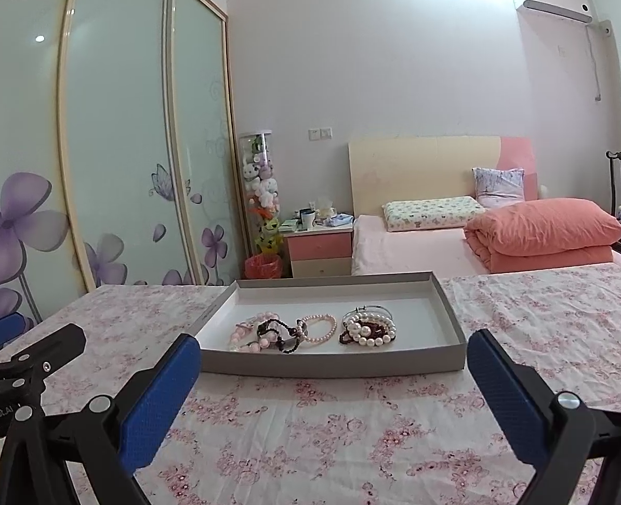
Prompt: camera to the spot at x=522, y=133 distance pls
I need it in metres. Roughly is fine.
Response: 2.03 m

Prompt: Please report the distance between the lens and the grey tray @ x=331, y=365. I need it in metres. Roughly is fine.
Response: 0.31 m

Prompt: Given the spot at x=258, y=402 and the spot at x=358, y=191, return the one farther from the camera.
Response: the spot at x=358, y=191

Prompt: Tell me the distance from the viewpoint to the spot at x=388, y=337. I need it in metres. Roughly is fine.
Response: 0.36 m

